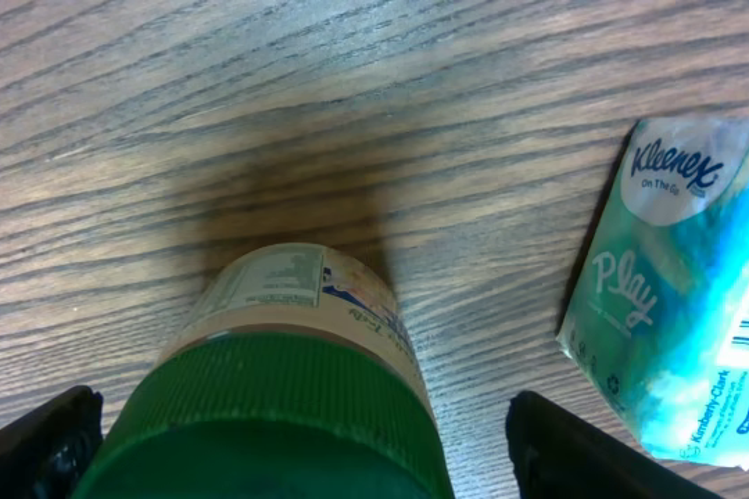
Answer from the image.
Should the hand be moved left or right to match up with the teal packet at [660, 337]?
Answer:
Easy: right.
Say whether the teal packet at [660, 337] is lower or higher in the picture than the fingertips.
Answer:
The teal packet at [660, 337] is higher in the picture.
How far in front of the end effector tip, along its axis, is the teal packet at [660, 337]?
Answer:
Approximately 1.4 cm.
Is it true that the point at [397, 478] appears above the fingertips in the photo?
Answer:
No.
